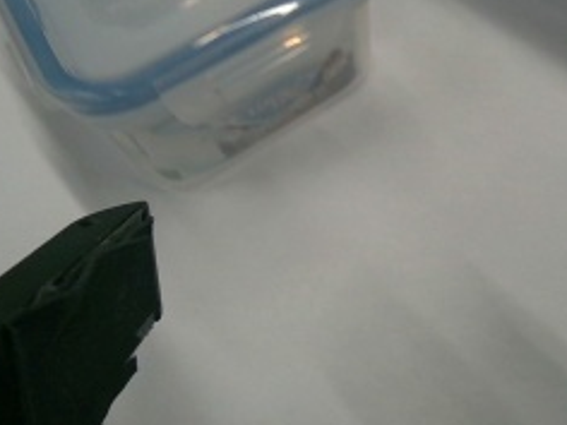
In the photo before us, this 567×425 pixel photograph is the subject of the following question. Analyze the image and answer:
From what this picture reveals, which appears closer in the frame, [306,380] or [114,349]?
[114,349]

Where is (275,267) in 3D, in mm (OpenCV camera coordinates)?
(-2, 15, 147)

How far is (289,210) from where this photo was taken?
15.4 cm

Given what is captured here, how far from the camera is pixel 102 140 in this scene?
181mm

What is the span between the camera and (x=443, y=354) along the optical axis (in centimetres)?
12.7

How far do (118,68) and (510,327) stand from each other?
112 millimetres

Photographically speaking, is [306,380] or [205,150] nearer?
[306,380]

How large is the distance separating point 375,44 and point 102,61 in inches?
3.69

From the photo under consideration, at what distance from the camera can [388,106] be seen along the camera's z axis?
16.5cm

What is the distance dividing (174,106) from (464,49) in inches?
4.00

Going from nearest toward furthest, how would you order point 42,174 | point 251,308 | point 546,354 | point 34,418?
1. point 34,418
2. point 546,354
3. point 251,308
4. point 42,174

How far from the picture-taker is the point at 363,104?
0.547ft

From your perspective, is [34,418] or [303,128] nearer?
[34,418]

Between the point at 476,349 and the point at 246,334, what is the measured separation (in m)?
0.059

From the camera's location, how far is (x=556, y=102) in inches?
6.02

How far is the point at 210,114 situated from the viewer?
13.7cm

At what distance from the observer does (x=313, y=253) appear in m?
0.147

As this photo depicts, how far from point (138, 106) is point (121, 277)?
0.052m

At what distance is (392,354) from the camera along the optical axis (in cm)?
12.9

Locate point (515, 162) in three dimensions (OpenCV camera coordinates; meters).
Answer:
(0.069, -0.015, 0.146)

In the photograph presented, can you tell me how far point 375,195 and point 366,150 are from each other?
16 mm

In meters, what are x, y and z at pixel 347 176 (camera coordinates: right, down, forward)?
(0.019, -0.011, 0.156)

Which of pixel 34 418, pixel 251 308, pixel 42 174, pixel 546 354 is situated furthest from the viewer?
pixel 42 174
